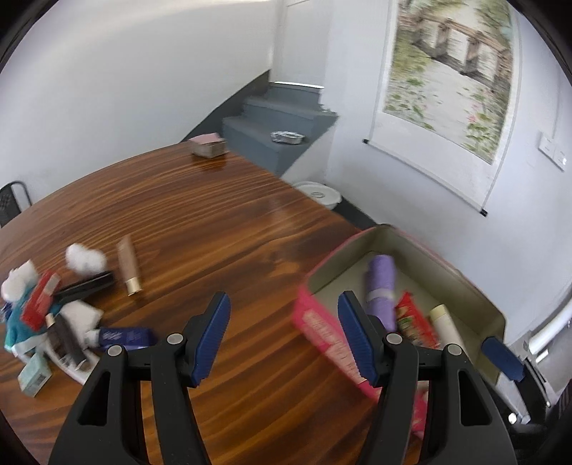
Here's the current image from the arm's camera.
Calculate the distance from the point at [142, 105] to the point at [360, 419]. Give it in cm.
198.3
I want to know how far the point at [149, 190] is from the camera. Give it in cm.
41.3
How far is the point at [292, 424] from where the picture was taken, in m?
0.144
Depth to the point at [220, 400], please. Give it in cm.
15.5
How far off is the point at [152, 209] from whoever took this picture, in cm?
36.2
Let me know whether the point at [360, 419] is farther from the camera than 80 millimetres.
yes
